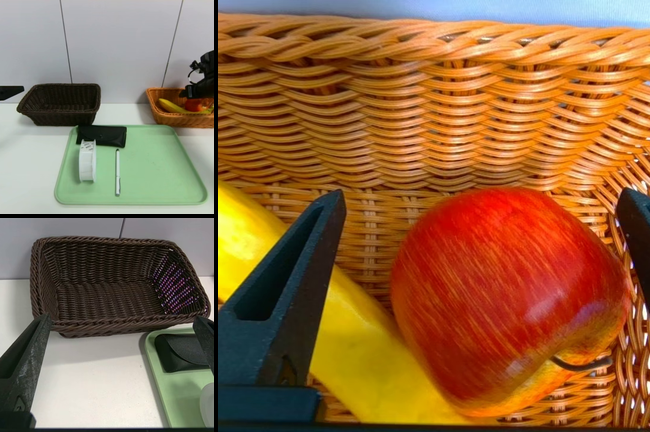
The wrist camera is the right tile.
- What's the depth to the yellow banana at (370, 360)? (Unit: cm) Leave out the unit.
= 14.6
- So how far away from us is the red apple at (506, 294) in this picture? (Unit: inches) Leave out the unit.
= 4.5
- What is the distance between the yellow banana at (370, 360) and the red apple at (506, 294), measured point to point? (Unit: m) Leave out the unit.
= 0.063
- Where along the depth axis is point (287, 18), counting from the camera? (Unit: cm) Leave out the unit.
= 12.2
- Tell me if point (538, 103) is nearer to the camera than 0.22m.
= yep
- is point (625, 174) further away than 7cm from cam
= yep
